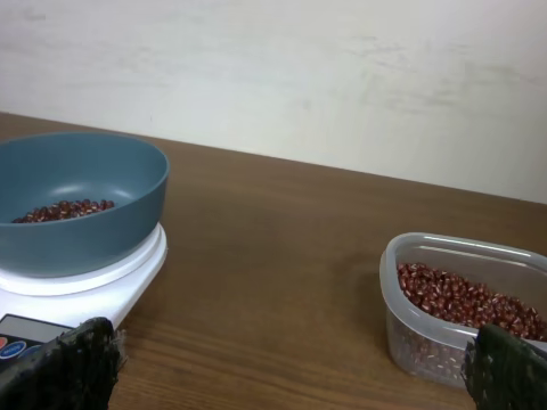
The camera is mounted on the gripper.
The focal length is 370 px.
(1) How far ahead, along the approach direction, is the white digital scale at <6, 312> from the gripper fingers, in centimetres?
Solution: Estimated 13.9 cm.
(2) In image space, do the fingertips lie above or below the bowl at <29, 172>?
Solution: In the picture, the fingertips are below the bowl at <29, 172>.
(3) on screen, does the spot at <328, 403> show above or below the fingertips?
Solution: In the image, the spot at <328, 403> is below the fingertips.
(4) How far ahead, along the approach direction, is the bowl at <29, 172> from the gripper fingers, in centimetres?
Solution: Estimated 25.6 cm.
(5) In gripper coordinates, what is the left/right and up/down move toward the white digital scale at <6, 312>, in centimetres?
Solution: Move the gripper 21.6 cm left and 11.4 cm down.
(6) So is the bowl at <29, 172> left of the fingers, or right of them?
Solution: Easy: left.
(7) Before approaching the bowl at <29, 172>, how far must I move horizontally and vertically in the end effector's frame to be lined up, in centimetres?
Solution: Aligning the claw with the bowl at <29, 172> in the gripper's own frame takes 25.7 cm left and 4.6 cm down.
